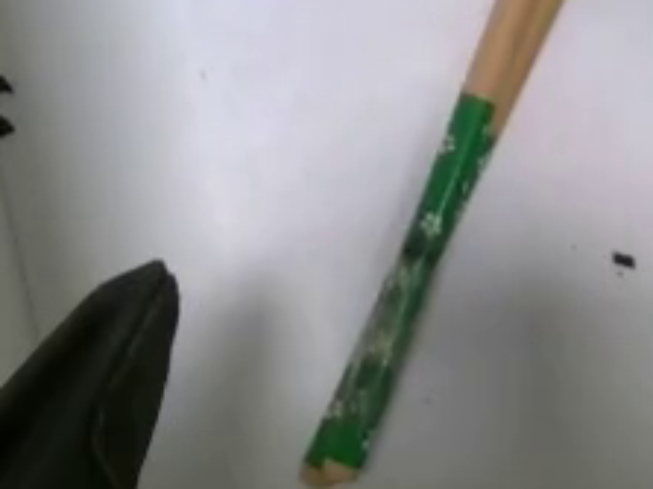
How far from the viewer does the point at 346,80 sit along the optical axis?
0.171 metres

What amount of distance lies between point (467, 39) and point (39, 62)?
0.248 feet

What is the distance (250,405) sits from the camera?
0.602ft

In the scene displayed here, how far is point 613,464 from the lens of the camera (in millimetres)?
179

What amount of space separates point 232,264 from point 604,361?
72 millimetres

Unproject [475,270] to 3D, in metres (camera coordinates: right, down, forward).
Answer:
(0.028, 0.005, 0.178)

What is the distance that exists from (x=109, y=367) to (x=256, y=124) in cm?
7.7

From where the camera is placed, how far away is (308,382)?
0.182 metres

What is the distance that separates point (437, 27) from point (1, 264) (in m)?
0.085

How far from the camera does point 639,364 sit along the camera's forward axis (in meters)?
0.176

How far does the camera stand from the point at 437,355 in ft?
0.593

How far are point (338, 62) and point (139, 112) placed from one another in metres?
0.037

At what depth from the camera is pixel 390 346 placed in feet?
0.586

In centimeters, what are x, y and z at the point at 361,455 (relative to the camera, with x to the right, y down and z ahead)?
(0.7, 4.1, 18.2)

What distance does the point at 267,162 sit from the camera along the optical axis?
0.577 ft

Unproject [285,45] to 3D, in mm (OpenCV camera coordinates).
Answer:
(-6, -34, 172)

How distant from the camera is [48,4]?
0.180 metres

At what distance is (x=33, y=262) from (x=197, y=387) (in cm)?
3.7
